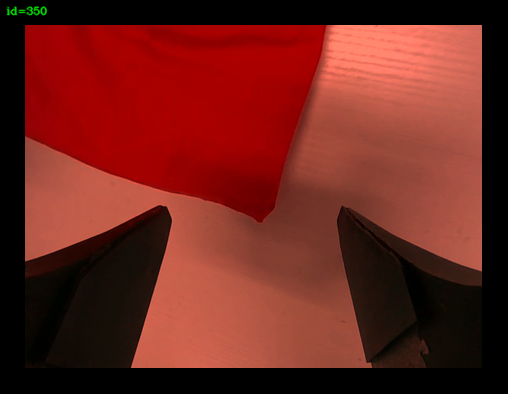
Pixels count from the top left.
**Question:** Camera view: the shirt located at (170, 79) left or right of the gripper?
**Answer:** That's left.

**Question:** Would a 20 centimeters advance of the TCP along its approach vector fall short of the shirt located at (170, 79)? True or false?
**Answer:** False

